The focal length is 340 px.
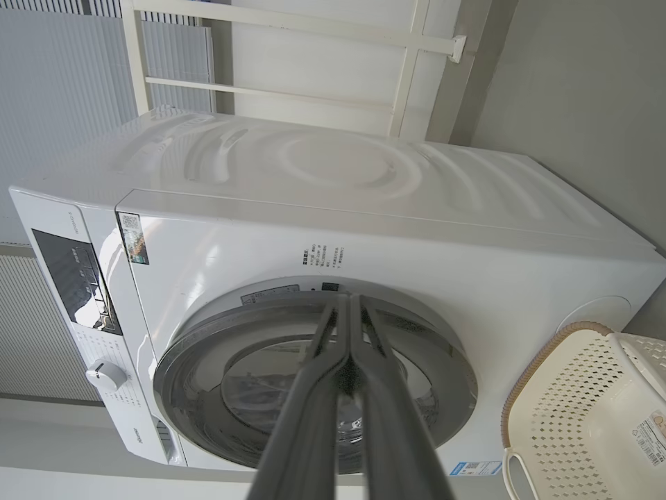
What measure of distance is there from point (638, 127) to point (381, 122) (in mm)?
817

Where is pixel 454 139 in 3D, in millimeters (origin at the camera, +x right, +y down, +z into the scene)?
(376, -342, 1046)

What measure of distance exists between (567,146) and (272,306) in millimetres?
636

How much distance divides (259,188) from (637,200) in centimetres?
54.7

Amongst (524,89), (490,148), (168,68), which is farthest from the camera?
(168,68)

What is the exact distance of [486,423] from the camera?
60.6 cm

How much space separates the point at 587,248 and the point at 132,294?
58.7 centimetres

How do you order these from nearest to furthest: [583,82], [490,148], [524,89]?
[583,82], [524,89], [490,148]

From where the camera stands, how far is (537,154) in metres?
0.729

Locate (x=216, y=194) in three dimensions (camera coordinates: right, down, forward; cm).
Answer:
(-14.1, -6.8, 41.9)

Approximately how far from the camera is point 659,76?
0.457m

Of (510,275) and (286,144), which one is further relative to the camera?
(286,144)

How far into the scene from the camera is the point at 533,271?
0.416 m

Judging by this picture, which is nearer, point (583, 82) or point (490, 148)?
point (583, 82)

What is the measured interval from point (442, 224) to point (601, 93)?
42.6cm

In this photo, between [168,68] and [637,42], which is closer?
[637,42]

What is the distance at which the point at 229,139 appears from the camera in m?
0.573

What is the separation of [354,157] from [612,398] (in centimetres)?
54.8

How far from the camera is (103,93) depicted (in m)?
1.129

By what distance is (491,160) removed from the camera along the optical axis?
0.670 meters

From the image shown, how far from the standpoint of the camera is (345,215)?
41.5cm

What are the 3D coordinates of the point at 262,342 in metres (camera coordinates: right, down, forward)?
(-0.093, 0.123, 0.453)

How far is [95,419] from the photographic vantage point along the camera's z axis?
1731 mm
